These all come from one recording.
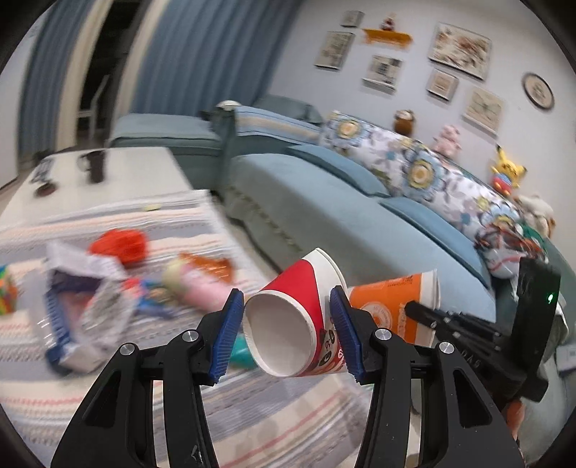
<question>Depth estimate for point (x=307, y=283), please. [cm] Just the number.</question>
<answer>12</answer>
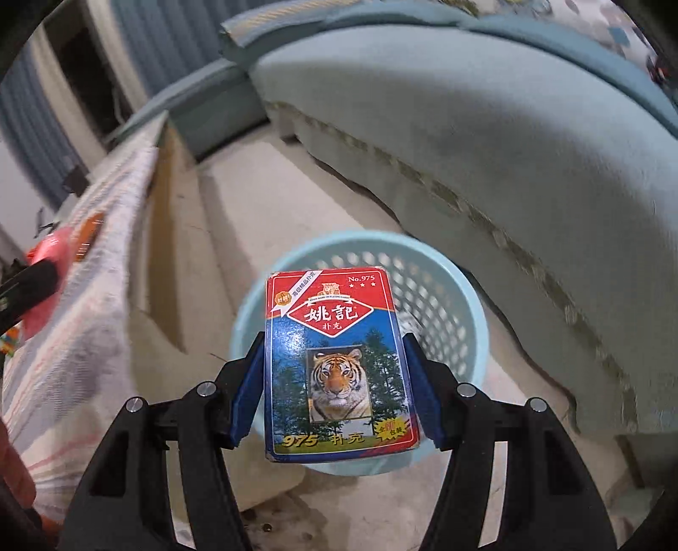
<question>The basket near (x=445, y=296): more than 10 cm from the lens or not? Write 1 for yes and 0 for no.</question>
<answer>1</answer>
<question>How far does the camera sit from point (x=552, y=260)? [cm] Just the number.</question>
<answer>27</answer>
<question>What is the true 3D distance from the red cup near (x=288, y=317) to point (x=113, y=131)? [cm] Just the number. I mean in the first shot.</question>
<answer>150</answer>
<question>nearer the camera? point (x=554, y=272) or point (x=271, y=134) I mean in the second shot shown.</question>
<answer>point (x=554, y=272)</answer>
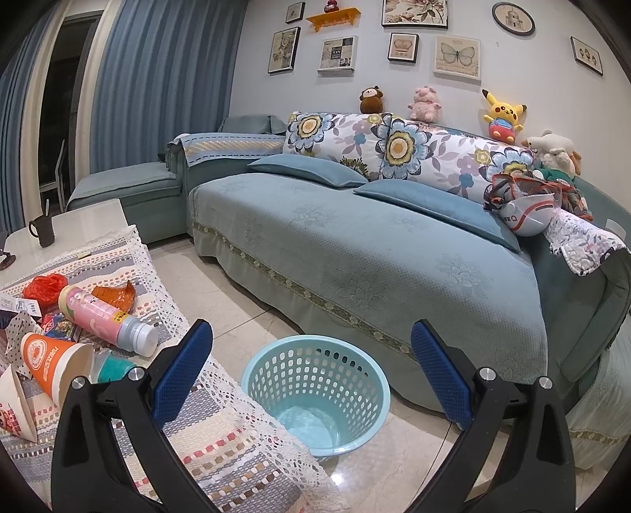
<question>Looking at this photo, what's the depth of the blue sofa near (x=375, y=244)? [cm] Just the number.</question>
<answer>60</answer>
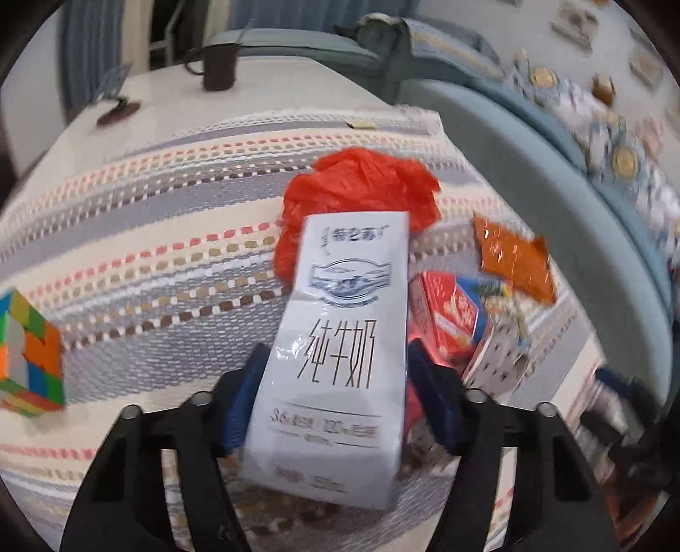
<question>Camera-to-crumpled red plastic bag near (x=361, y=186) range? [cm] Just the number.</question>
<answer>15</answer>
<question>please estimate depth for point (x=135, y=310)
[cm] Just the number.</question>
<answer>12</answer>
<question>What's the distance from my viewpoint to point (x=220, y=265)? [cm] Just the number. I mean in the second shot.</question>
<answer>70</answer>
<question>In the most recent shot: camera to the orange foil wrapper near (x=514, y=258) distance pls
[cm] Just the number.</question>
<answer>21</answer>
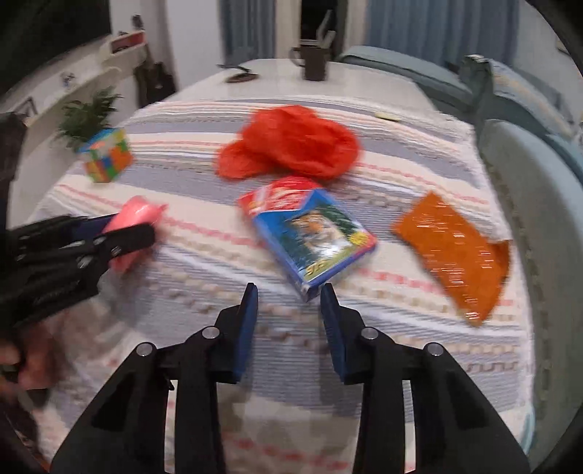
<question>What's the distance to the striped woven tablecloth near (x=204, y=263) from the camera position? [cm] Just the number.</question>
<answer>15</answer>
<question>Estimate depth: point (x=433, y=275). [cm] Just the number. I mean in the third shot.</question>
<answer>50</answer>
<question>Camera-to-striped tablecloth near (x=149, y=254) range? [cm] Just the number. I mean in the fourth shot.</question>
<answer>14</answer>
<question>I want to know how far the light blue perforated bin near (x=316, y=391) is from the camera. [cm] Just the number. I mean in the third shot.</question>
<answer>55</answer>
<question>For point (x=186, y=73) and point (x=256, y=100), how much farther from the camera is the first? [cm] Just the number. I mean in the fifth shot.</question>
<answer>109</answer>
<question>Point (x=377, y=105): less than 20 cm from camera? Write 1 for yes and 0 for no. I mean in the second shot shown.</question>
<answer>0</answer>
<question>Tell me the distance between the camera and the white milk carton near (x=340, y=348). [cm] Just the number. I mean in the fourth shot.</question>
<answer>10</answer>
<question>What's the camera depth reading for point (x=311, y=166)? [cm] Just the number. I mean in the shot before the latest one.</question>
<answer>23</answer>
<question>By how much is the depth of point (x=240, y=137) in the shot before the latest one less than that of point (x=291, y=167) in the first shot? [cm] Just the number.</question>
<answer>85</answer>
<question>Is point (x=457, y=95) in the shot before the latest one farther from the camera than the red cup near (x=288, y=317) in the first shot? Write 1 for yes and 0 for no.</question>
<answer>1</answer>
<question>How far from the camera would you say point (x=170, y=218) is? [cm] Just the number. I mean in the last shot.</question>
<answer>18</answer>
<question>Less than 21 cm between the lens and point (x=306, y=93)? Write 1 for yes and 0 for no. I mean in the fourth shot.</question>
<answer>0</answer>
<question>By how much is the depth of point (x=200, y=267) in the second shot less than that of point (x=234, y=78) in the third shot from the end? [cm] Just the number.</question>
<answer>156</answer>
